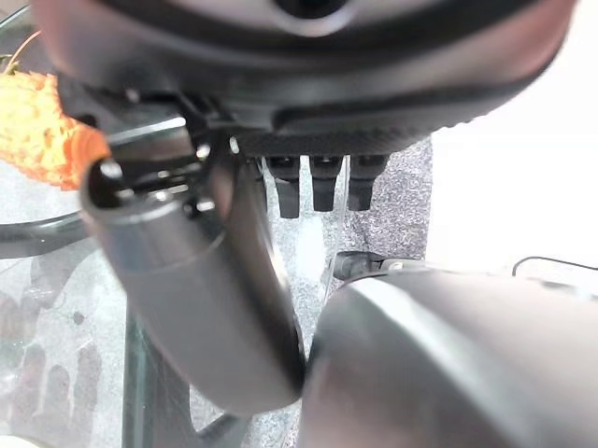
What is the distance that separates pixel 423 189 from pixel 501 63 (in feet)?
2.004

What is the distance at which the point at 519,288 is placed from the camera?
0.242 ft

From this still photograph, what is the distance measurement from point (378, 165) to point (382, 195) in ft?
1.703

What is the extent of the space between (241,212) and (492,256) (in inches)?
25.75

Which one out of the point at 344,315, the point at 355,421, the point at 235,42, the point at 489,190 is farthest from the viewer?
the point at 489,190

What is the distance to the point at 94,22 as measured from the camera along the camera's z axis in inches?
1.57

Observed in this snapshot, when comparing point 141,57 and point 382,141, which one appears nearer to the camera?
point 141,57

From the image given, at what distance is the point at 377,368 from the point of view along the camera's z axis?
2.58 inches

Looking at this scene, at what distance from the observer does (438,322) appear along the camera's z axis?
0.211 ft

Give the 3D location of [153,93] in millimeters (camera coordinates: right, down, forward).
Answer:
(-25, -25, 50)

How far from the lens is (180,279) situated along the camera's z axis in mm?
56

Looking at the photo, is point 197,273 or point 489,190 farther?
point 489,190

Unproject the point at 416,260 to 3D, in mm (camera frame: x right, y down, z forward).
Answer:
(260, 60, 601)

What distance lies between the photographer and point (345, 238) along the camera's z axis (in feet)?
2.078

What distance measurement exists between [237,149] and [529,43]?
5.5 centimetres

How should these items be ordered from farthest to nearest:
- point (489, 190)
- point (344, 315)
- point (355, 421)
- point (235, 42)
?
point (489, 190), point (344, 315), point (355, 421), point (235, 42)

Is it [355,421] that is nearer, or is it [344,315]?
[355,421]

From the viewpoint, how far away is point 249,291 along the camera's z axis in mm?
65

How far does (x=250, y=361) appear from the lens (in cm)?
7.6

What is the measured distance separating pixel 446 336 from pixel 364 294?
0.083 ft

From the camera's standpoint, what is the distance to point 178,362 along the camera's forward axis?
0.072 m

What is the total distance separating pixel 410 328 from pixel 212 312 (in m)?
0.046

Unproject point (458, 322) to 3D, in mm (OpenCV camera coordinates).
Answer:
(37, 20, 63)
